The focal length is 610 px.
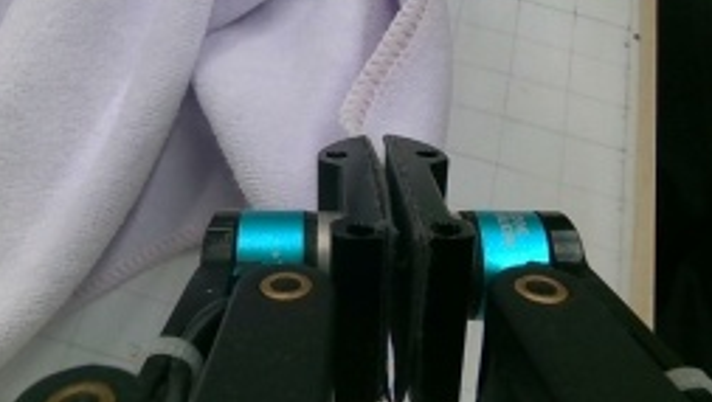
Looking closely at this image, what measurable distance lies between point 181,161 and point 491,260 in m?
0.136

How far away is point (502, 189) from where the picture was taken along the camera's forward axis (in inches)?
8.69

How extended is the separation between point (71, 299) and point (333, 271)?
0.440ft

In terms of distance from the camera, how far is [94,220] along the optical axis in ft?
0.539

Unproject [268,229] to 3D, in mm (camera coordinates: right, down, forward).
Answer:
(-12, 4, 86)

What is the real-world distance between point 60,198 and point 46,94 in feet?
0.098

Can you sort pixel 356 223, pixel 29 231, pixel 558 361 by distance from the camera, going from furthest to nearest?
1. pixel 29 231
2. pixel 356 223
3. pixel 558 361

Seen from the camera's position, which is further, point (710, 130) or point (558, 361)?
point (710, 130)

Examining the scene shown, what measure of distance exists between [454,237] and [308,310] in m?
0.023

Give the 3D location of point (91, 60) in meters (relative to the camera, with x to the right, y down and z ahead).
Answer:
(-0.078, -0.041, 0.173)

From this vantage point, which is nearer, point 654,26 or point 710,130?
point 654,26

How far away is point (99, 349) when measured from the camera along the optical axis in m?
0.182

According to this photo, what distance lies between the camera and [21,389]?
176 mm

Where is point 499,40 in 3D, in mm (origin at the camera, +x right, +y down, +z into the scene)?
(57, -64, 245)

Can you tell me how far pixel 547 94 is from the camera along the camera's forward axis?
238 mm

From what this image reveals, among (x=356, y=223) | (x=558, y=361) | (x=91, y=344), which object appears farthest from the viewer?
(x=91, y=344)

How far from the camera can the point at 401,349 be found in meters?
0.093

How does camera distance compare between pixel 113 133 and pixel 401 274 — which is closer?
pixel 401 274

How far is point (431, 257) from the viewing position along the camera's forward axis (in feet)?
0.266

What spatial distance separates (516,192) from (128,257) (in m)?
0.134

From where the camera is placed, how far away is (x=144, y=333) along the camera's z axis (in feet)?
0.611

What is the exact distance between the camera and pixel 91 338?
0.601 ft
